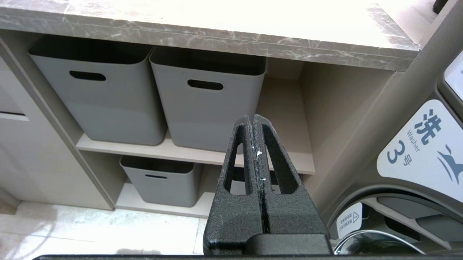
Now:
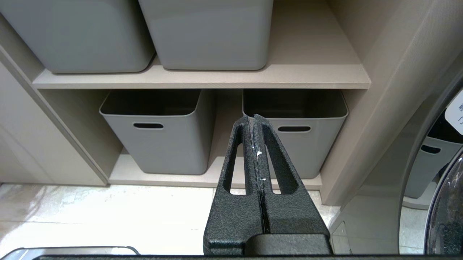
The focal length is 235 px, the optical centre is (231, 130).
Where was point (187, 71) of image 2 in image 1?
[190, 148]
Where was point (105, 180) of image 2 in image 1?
[111, 205]
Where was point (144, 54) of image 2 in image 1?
[161, 135]
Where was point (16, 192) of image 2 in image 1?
[34, 209]
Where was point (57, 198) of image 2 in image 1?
[70, 217]
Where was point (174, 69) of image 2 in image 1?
[181, 145]
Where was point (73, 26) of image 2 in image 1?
[116, 121]
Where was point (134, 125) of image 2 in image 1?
[145, 175]
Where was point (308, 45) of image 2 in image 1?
[278, 131]
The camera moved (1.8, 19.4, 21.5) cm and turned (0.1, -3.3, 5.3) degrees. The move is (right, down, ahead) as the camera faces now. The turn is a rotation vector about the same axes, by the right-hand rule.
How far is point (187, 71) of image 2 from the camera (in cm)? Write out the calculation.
In image 1: (190, 148)
Lens distortion: small
With the camera's turn undone = (190, 148) rotated by (-0.1, 3.3, -5.3) degrees = (206, 151)
Parallax in y = 151 - 71 = 80 px
Pixels from centre = 151 - 130 = 21 px
Depth = (focal length * move down - pixels from centre * move ahead) / parallax = (235 * 19.4 - 21 * 21.5) / 80 = (4559 - 451.5) / 80 = 4107.5 / 80 = 51.3 cm
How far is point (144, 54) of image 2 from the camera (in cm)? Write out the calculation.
In image 1: (161, 135)
Lens distortion: small
With the camera's turn undone = (161, 135) rotated by (-0.1, 3.3, -5.3) degrees = (176, 141)
Parallax in y = 141 - 54 = 87 px
Pixels from centre = 141 - 130 = 11 px
Depth = (focal length * move down - pixels from centre * move ahead) / parallax = (235 * 19.4 - 11 * 21.5) / 87 = (4559 - 236.5) / 87 = 4322.5 / 87 = 49.7 cm
